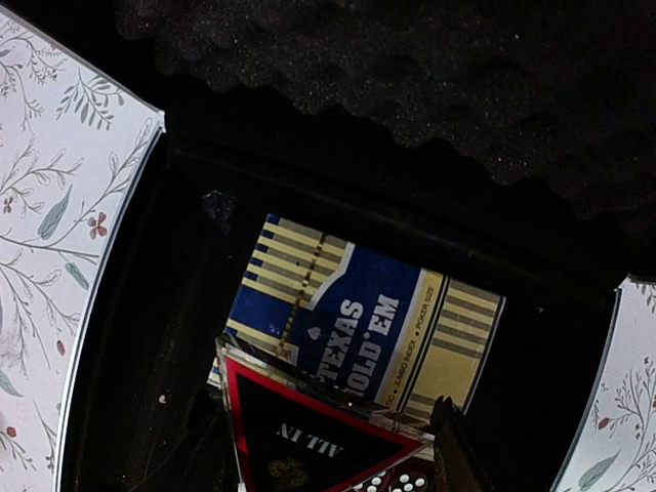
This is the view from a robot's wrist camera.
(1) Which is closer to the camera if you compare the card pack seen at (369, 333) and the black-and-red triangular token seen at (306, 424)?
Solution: the black-and-red triangular token
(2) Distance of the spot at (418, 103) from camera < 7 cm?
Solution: no
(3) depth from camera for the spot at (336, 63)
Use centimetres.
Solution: 8.3 cm
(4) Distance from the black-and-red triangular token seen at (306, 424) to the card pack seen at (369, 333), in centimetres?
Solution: 3.9 cm
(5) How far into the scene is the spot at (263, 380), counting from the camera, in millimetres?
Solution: 84 mm
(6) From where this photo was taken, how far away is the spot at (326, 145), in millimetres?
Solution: 112 mm
